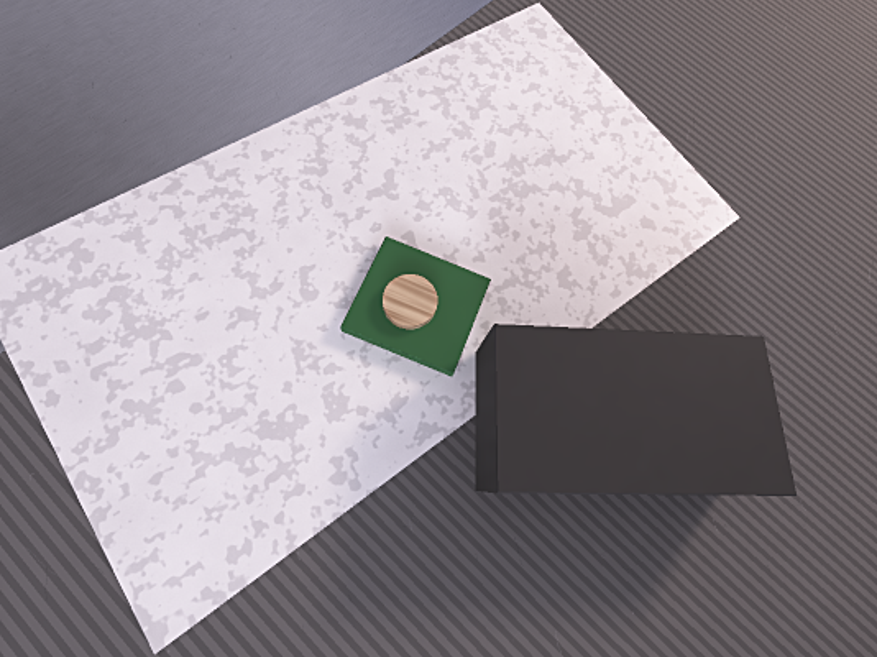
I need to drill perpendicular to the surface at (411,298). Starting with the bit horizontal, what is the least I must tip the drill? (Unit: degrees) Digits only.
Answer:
90
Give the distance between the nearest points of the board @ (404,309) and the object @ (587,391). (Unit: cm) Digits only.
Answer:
0.9
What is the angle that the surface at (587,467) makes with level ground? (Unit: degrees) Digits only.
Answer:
0
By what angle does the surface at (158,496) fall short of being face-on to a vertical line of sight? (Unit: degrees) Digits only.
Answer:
0
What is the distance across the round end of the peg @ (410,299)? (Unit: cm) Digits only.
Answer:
3.9
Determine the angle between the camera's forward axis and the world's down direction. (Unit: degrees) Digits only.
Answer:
17
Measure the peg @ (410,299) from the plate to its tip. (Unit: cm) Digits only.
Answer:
0.8
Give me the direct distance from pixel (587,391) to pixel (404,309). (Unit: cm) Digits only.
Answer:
13.7
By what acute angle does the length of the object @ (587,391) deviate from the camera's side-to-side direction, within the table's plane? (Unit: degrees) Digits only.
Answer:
1
